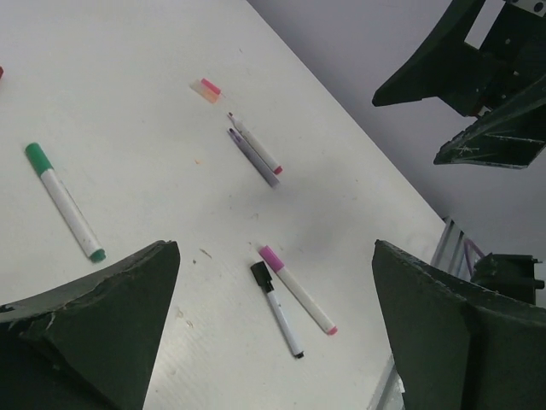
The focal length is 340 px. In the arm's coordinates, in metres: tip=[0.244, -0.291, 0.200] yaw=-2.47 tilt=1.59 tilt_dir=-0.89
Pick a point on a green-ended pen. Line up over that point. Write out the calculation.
Green-ended pen: at (69, 209)
Spot straight below the gripper: (154, 355)
Gap right in the image ≈ -0.102 m
Gap up in the image ≈ 0.099 m
Image right, in the arm's axes = (cos(yaw), sin(yaw)) = (cos(-2.47), sin(-2.47)) = (-0.783, -0.622)
Image up, in the arm's axes = (-sin(yaw), cos(yaw)) = (0.622, -0.783)
Move = gap right · image right + gap up · image up = -0.102 · (-0.783, -0.622) + 0.099 · (0.622, -0.783) = (0.141, -0.014) m
New position = tip + move = (0.244, -0.291) + (0.141, -0.014) = (0.385, -0.305) m
Length of the move = √(0.141² + (-0.014)²) = 0.142 m
Lined up already (within 0.02 m)? 0.142 ≥ 0.02, so no
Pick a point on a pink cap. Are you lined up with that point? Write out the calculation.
Pink cap: at (266, 252)
Spot straight below the gripper: (154, 355)
Gap right in the image ≈ 0.093 m
Gap up in the image ≈ 0.124 m
Image right, in the arm's axes = (cos(yaw), sin(yaw)) = (cos(-2.47), sin(-2.47)) = (-0.783, -0.622)
Image up, in the arm's axes = (-sin(yaw), cos(yaw)) = (0.622, -0.783)
Move = gap right · image right + gap up · image up = 0.093 · (-0.783, -0.622) + 0.124 · (0.622, -0.783) = (0.004, -0.155) m
New position = tip + move = (0.244, -0.291) + (0.004, -0.155) = (0.248, -0.446) m
Length of the move = √(0.004² + (-0.155)²) = 0.155 m
Lined up (within 0.02 m)? 0.155 ≥ 0.02, so no
